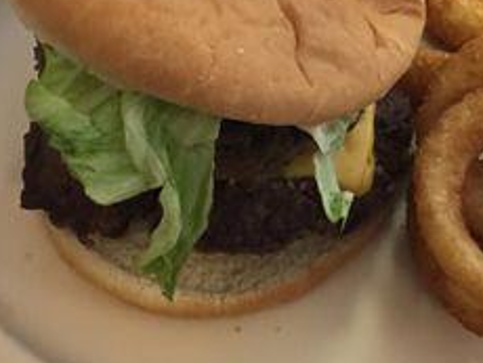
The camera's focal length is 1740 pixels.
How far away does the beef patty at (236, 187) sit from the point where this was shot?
Approximately 44.3 cm.
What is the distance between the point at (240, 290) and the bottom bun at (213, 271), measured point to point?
My estimate is 0.9 cm.
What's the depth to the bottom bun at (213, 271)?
It's roughly 45.0 cm from the lens.
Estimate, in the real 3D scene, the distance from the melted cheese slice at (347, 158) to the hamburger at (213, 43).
Straight line: 5.6 cm.
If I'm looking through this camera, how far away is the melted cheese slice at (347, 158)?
Roughly 44.9 cm from the viewpoint.
